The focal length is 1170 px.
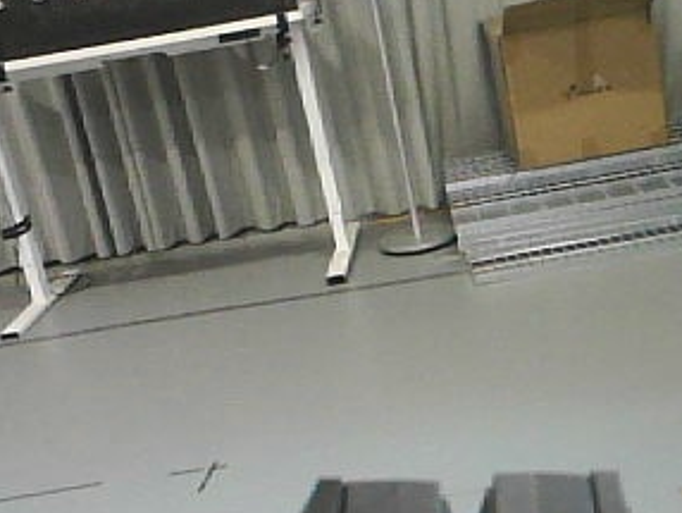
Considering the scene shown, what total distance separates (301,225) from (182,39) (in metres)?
1.059

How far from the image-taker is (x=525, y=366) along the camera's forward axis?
8.934 feet

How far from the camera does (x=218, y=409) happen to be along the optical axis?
2.867 metres

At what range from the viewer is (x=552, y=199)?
142.10 inches

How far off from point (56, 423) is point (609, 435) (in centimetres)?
141.3

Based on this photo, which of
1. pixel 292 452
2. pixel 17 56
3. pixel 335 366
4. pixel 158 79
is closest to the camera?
pixel 292 452

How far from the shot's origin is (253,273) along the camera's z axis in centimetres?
401.3

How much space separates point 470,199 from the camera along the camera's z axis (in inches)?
146.56

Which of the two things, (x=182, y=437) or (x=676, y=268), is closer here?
(x=182, y=437)

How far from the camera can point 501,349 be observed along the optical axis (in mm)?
2859

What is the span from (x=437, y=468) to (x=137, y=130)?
7.825ft

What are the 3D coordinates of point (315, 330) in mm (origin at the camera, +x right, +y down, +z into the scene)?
(-67, 205, 3289)

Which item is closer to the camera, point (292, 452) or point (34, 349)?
point (292, 452)

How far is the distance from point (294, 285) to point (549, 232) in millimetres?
824

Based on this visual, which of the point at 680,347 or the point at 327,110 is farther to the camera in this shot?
the point at 327,110

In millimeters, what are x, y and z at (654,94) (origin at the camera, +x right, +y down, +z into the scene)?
(991, -514, 3659)

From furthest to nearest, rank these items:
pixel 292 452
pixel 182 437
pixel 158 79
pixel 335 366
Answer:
pixel 158 79, pixel 335 366, pixel 182 437, pixel 292 452

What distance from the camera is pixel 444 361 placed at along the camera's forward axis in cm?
286.4

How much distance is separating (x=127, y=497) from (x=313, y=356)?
29.08 inches

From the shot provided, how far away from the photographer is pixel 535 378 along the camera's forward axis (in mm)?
2648

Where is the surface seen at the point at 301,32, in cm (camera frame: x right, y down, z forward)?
(-12.1, -71.0, 377.4)

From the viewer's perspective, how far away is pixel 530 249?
3540mm

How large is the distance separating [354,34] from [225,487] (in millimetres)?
2201
